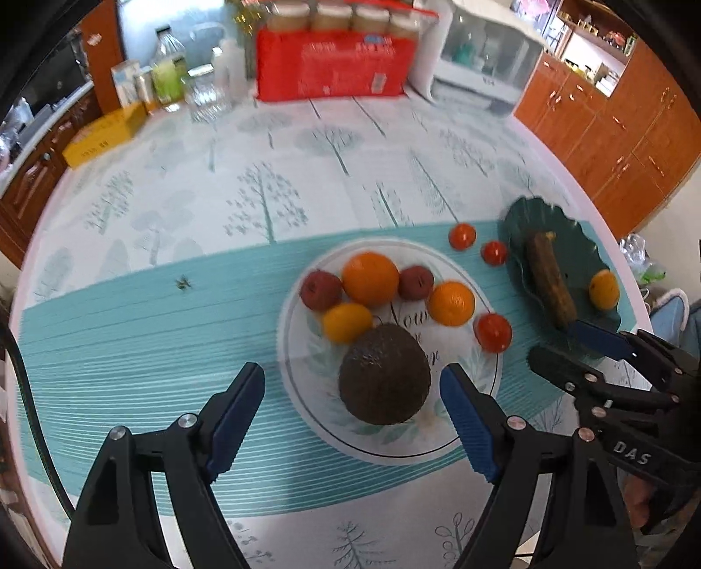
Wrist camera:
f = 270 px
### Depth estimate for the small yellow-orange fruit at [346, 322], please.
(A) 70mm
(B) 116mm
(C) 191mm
(C)

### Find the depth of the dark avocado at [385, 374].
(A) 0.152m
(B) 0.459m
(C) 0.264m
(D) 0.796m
(A)

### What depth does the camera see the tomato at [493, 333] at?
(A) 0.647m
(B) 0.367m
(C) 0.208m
(C)

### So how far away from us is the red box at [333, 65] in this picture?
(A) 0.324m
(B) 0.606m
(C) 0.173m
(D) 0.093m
(A)

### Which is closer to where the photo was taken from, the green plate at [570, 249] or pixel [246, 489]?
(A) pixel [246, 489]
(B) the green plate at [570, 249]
(A)

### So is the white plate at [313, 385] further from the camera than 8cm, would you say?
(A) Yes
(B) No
(A)

